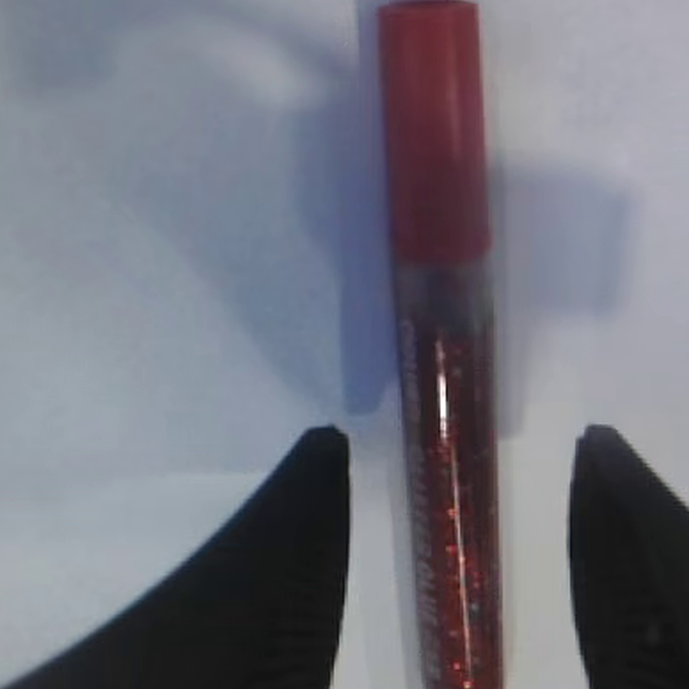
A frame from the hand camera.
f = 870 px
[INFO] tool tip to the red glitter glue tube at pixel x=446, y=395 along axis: 0.2 inches.
